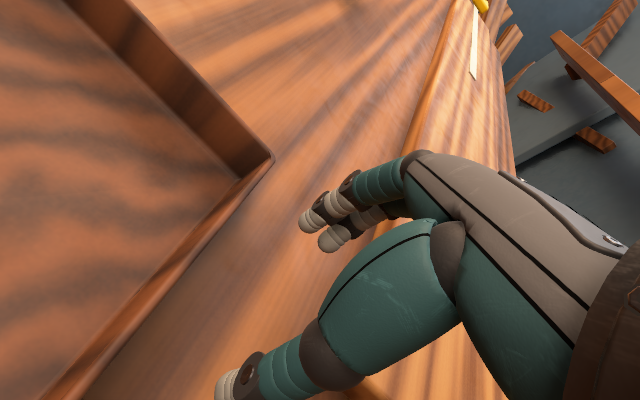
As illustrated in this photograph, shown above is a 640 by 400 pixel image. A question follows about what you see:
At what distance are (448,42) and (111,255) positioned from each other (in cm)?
82.3

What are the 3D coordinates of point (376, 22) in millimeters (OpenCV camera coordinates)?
(95, -298, 616)

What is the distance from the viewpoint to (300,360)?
0.301 ft

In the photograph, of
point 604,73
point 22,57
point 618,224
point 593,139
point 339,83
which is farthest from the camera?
point 593,139

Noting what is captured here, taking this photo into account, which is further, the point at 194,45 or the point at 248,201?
the point at 194,45

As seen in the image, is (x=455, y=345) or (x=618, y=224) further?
(x=618, y=224)

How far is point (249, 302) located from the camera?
0.23 meters

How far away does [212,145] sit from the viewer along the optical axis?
0.806 ft

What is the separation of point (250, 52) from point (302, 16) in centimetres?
13.8

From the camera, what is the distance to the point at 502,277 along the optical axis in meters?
0.06

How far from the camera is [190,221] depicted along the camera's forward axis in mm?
216

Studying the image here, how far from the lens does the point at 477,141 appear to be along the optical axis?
2.074 feet

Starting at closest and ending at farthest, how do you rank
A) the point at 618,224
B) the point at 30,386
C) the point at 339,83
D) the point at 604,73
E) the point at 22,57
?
the point at 30,386, the point at 22,57, the point at 339,83, the point at 618,224, the point at 604,73

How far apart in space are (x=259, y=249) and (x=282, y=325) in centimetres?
5.2

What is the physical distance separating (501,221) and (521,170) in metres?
1.87

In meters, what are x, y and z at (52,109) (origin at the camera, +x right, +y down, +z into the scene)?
(-0.137, -0.046, 0.188)

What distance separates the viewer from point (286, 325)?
23.8 cm

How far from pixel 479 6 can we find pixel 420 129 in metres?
1.22

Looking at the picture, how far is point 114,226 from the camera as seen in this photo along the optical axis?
18.5 cm

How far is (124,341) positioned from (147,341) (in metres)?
0.05

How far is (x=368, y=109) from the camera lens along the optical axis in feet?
1.50

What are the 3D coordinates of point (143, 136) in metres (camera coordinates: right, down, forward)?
(-0.105, -0.038, 0.218)

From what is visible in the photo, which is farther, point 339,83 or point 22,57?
point 339,83
